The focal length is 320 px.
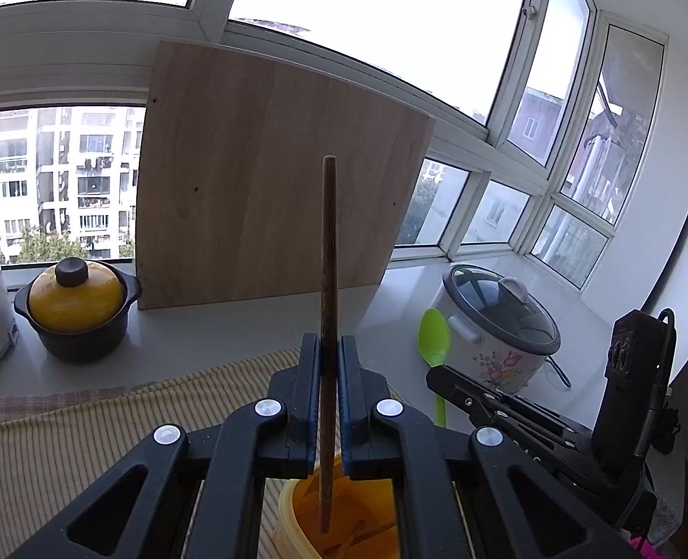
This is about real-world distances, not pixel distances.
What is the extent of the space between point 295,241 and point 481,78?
0.758m

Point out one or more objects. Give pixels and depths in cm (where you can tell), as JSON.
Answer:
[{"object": "green spoon", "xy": [434, 337]}, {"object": "wooden board", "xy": [272, 182], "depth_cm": 48.4}, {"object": "striped yellow cloth", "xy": [61, 456]}, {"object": "yellow container", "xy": [303, 540], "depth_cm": 16.1}, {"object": "yellow-lidded black pot", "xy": [78, 309], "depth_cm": 29.8}, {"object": "dark wooden chopstick", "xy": [327, 256]}]

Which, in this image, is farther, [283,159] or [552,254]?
[552,254]

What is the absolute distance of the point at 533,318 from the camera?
0.528 meters

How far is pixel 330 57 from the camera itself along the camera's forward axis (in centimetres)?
48.9

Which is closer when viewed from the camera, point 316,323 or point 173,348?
point 173,348

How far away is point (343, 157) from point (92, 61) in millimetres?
438

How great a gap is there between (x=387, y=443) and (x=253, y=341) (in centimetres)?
45.9

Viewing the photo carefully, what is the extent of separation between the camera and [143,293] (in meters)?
0.446

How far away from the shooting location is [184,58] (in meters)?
0.303

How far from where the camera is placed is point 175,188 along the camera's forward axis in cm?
40.1

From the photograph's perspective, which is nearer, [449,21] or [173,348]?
[173,348]

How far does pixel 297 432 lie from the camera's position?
74 millimetres

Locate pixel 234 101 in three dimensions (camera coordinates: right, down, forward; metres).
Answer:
(-0.148, -0.244, 0.378)

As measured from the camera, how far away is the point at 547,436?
13.9 centimetres

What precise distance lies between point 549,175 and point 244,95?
1.531m

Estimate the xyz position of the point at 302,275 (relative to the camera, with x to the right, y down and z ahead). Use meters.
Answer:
(-0.081, -0.007, 0.633)

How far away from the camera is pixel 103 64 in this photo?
0.846ft
